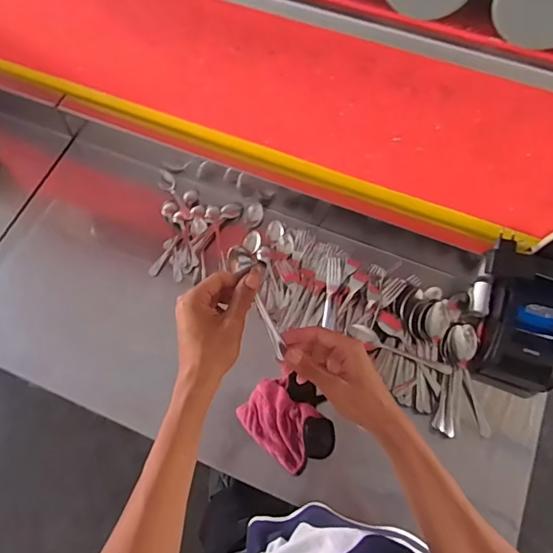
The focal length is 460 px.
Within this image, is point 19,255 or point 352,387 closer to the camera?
point 352,387

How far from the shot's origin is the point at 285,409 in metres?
0.704

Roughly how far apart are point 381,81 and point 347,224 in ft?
1.136

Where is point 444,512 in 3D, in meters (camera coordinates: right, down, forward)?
(0.160, 0.227, 0.442)

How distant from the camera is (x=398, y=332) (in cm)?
79.9

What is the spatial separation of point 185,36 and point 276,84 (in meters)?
0.151

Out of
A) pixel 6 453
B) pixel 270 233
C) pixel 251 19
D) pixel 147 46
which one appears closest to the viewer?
pixel 251 19

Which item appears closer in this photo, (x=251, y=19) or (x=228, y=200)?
(x=251, y=19)

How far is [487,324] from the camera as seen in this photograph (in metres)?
0.810

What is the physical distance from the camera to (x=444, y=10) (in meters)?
0.511

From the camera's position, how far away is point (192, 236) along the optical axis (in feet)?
2.860

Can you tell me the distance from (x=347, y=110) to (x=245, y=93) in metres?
0.173

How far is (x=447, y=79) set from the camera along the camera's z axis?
588 millimetres

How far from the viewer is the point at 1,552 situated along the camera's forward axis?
144.4 cm

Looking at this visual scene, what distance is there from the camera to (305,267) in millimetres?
851

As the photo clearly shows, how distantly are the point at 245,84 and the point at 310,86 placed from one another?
0.369 feet

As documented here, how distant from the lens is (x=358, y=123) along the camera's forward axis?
709mm

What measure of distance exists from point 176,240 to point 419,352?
48.2cm

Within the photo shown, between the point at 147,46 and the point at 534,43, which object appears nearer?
the point at 534,43

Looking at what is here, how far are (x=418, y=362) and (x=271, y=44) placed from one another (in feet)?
1.771

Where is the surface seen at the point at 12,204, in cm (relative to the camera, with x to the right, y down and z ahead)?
(-60.1, -16.1, 101.9)

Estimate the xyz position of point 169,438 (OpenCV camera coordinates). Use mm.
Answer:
(-98, 147, 405)

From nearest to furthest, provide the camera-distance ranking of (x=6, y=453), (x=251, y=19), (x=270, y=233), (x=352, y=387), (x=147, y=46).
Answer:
(x=352, y=387) → (x=251, y=19) → (x=147, y=46) → (x=270, y=233) → (x=6, y=453)
